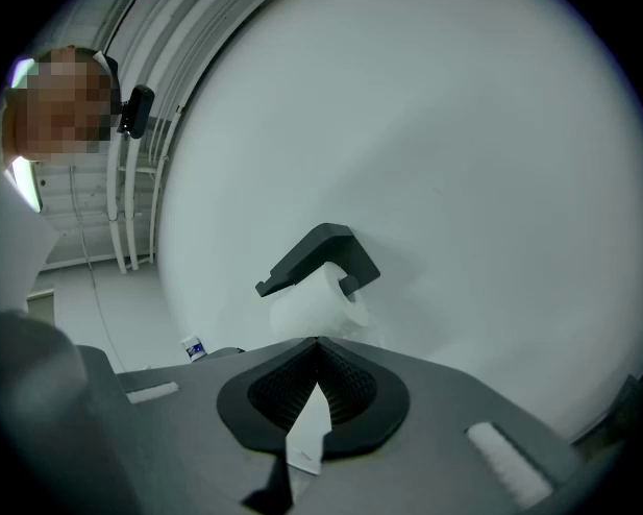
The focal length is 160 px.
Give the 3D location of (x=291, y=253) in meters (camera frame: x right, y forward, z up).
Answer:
(-0.038, 0.197, 0.005)

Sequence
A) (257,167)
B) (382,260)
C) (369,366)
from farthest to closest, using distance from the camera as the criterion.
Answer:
1. (257,167)
2. (382,260)
3. (369,366)

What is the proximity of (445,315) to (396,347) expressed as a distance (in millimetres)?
97

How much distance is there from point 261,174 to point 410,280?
370mm

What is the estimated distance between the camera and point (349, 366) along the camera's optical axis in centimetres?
7.1

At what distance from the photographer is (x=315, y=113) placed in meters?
0.240

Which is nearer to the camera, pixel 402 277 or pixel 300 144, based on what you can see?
pixel 402 277

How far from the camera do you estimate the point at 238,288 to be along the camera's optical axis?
43.7 cm

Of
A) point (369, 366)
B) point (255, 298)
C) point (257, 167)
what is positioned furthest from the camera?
point (255, 298)

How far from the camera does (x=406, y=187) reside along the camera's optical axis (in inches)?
7.77

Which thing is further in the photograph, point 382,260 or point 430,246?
point 382,260

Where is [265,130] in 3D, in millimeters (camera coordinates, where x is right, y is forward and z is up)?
(-134, 304, 302)

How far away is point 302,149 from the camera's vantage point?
0.873 feet

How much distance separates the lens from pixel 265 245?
349 millimetres

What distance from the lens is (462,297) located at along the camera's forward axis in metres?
0.177

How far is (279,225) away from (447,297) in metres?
0.322

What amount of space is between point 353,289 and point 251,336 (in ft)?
1.396

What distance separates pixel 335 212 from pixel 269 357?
0.228 m

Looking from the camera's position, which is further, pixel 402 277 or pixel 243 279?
pixel 243 279

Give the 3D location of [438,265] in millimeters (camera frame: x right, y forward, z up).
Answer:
(163, 192, -11)

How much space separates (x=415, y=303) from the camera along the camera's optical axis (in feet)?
0.699

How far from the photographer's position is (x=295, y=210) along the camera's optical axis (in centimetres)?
29.3

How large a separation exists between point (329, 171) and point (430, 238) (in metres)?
0.191
